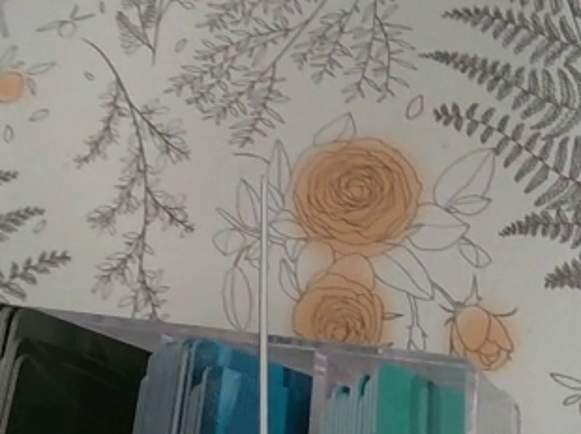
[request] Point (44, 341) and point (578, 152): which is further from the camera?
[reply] point (578, 152)
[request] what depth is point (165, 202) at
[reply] roughly 235 millimeters
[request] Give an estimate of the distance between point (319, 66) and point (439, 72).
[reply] roughly 39 millimeters
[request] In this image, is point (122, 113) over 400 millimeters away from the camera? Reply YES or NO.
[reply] NO
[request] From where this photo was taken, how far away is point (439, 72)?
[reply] roughly 247 millimeters
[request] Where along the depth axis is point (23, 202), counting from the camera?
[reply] roughly 239 millimeters
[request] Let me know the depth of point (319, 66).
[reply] roughly 252 millimeters
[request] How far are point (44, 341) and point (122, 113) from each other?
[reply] roughly 124 millimeters
